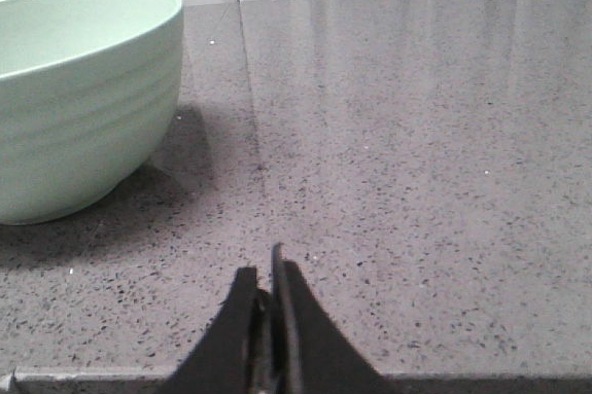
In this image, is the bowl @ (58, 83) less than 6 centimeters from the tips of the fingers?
no
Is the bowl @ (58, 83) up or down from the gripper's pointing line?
up
